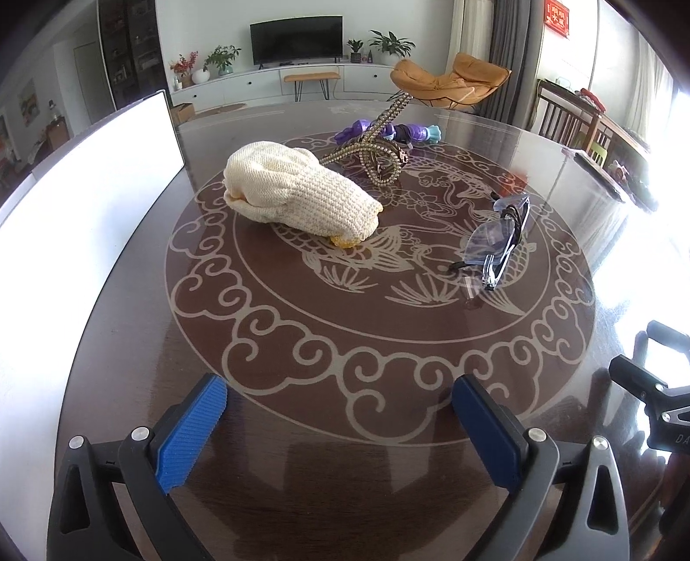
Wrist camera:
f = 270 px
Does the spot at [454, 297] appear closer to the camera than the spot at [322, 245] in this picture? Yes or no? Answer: yes
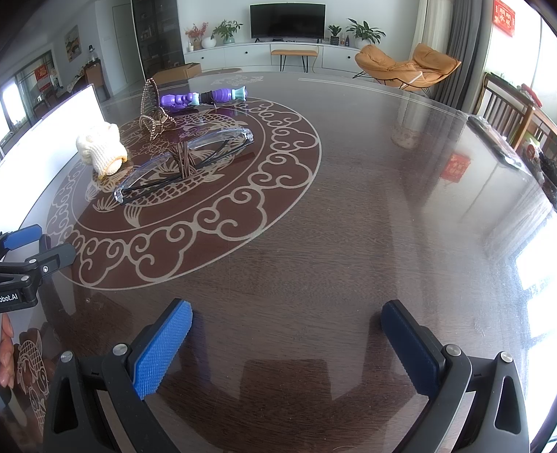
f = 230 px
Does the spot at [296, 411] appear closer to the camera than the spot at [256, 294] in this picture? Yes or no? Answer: yes
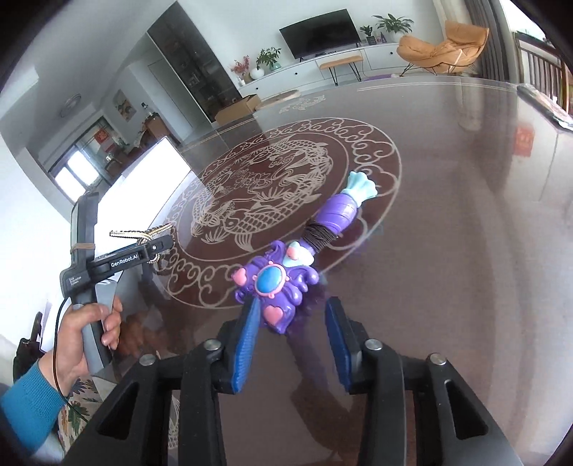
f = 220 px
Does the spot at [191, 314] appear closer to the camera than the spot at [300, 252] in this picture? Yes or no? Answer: no
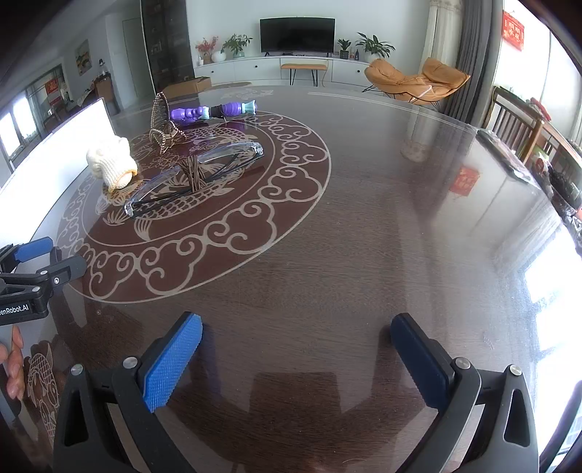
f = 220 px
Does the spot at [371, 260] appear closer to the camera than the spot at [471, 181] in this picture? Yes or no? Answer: yes
